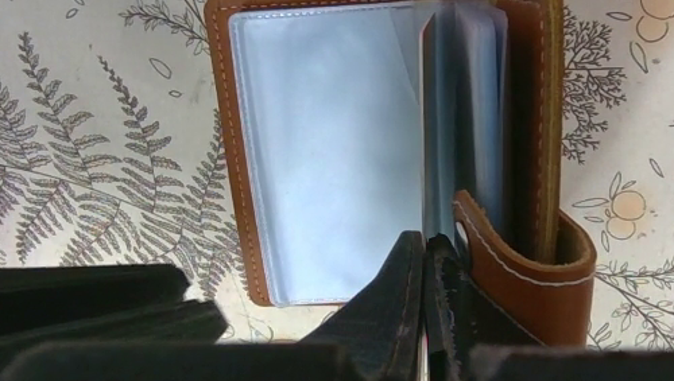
Prompt: Which has the larger depth value, point (326, 174) or point (59, 96)?
Response: Point (59, 96).

Prompt: Can you tell how much farther the camera is from point (159, 98) than from point (640, 241), in centimetres?
Response: Approximately 3.7 centimeters.

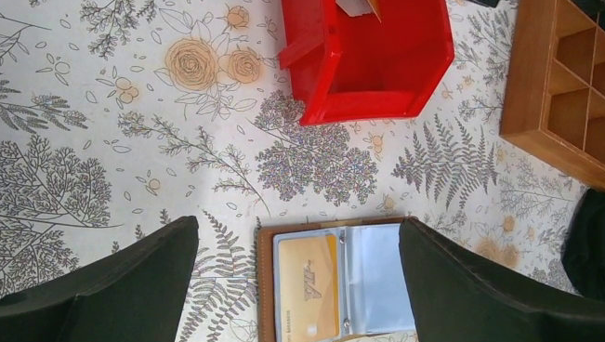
Prompt: Which has the larger depth value, point (560, 32) or point (166, 20)?
Response: Point (560, 32).

Prompt: Can you tell how much farther the camera is from point (585, 48) than from point (73, 324), in centimetres?
Response: Approximately 42.6 centimeters.

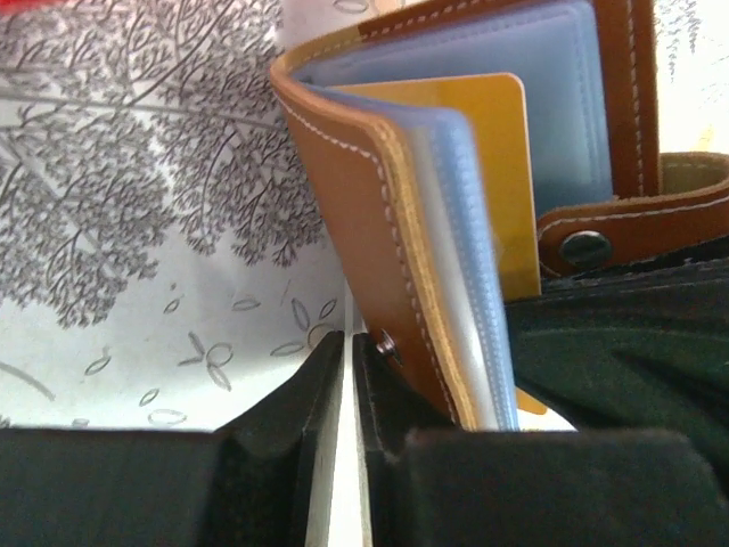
Prompt: Which has the larger depth value, point (35, 305) or point (310, 270)?
Response: Point (310, 270).

Prompt: Can you tell how much farther the camera is from point (82, 328) than from point (406, 203), in centimetres?
Response: Approximately 3.9 centimeters.

